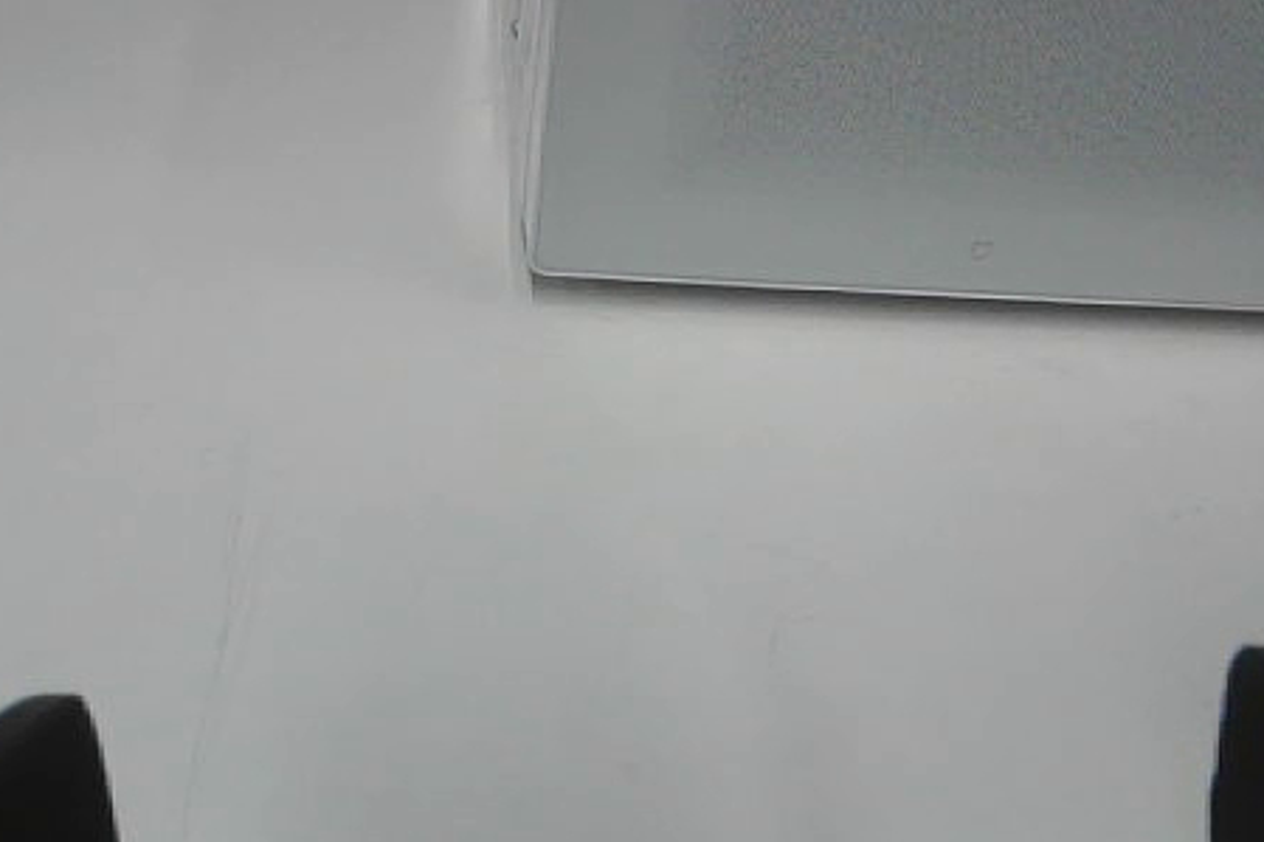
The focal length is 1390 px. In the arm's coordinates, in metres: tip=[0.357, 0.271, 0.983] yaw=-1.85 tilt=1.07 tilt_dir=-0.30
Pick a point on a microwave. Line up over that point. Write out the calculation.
Microwave: at (1045, 43)
Spot straight below the gripper: below the image
Error right in the image ≈ 0.113 m
Error up in the image ≈ 0.290 m
Image right, in the arm's axes = (cos(yaw), sin(yaw)) = (cos(-1.85), sin(-1.85)) = (-0.276, -0.961)
Image up, in the arm's axes = (-sin(yaw), cos(yaw)) = (0.961, -0.276)
Move = error right · image right + error up · image up = 0.113 · (-0.276, -0.961) + 0.290 · (0.961, -0.276) = (0.248, -0.189) m
New position = tip + move = (0.357, 0.271) + (0.248, -0.189) = (0.605, 0.082) m
Length of the move = √(0.248² + (-0.189)²) = 0.312 m
Lined up to begin with (within 0.02 m)? 0.312 ≥ 0.02, so no
